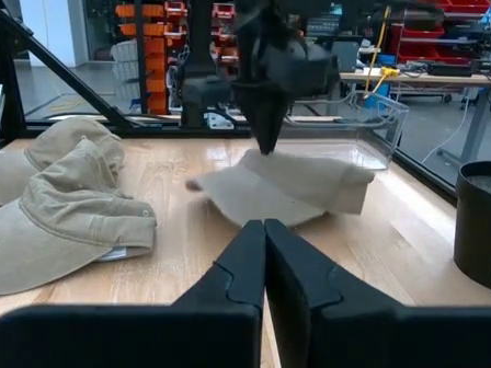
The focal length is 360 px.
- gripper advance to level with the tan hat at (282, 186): 29.7 cm
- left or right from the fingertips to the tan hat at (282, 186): right
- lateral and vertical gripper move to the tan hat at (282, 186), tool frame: 5.4 cm to the right, then 10.9 cm down
